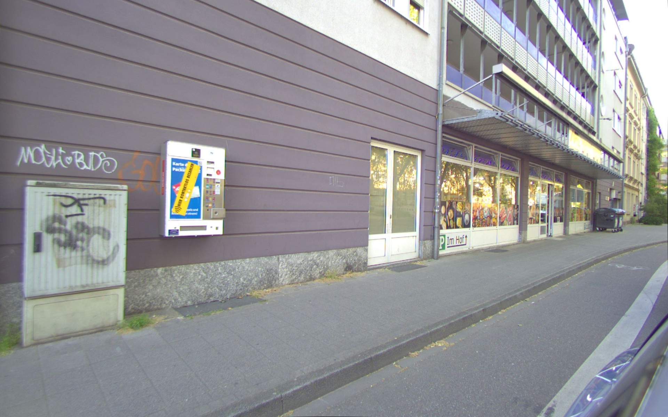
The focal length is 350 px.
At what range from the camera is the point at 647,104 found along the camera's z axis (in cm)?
4086

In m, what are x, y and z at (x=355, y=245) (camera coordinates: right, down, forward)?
(0.47, 0.72, 6.28)

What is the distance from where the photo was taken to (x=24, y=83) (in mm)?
3138

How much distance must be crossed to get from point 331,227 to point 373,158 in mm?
1798

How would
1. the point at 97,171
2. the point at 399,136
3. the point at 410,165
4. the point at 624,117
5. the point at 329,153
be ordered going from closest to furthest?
the point at 97,171
the point at 329,153
the point at 399,136
the point at 410,165
the point at 624,117

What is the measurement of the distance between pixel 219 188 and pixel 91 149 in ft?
4.33

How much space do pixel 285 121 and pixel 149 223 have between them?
2326mm

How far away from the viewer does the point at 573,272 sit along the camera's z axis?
25.8 feet

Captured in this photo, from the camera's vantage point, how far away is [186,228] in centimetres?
393

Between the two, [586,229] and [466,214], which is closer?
[466,214]

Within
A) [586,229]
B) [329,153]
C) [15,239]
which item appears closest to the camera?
[15,239]

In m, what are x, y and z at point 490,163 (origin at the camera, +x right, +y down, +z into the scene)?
(5.88, -1.45, 12.65)

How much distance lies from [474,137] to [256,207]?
280 inches

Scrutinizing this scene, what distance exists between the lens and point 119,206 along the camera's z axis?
3.42 metres

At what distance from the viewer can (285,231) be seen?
521cm

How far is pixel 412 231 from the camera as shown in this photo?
775 centimetres

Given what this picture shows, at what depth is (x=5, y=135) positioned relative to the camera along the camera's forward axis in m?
3.09

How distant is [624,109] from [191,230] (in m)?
36.2

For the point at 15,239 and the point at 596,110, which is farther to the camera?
the point at 596,110

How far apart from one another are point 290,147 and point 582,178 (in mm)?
21181

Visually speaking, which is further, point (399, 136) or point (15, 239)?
point (399, 136)

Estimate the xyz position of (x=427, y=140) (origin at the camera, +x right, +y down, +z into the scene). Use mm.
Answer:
(2228, -1406, 7893)

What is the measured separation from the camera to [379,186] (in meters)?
7.02
